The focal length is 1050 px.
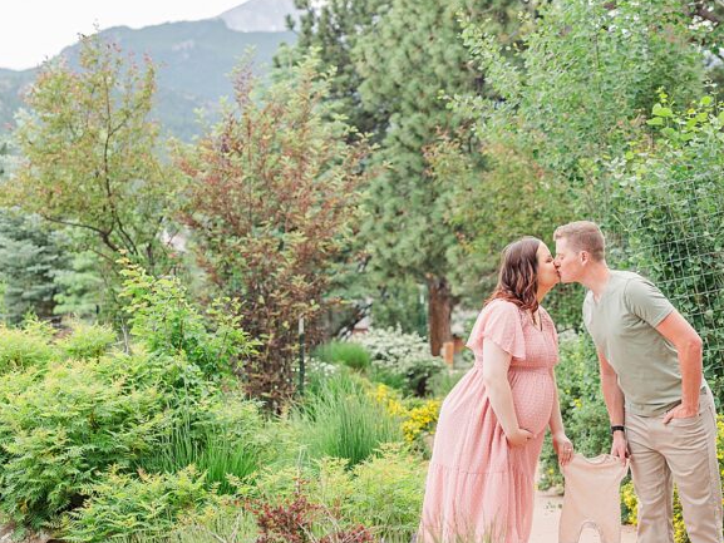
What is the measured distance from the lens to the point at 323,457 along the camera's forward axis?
6631 millimetres

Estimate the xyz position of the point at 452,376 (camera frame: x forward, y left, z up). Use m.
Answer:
(13.43, -1.14, -1.34)

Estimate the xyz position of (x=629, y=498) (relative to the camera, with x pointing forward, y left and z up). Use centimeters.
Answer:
(596, -149, -127)

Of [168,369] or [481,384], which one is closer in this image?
[481,384]

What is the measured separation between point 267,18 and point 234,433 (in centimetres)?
2062

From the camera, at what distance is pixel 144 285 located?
785 centimetres

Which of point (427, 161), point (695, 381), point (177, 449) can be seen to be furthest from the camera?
point (427, 161)

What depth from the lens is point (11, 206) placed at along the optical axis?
1276 centimetres

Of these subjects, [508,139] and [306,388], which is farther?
[306,388]

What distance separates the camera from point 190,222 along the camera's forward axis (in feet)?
34.1

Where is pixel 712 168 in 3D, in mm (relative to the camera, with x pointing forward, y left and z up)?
(6585, -2159, 637)

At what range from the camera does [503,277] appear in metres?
4.09

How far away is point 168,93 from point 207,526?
23.6 m

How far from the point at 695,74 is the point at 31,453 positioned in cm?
543

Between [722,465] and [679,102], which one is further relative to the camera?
[679,102]

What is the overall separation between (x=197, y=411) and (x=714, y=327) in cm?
325

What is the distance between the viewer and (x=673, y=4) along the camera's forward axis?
7594mm

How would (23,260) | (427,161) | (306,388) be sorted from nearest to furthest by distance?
(306,388) < (427,161) < (23,260)

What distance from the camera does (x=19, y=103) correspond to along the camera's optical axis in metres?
34.5

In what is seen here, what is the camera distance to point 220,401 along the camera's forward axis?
700 cm

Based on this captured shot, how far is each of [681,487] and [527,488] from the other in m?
0.62

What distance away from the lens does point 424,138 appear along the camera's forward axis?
57.2ft

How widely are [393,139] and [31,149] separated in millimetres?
7345
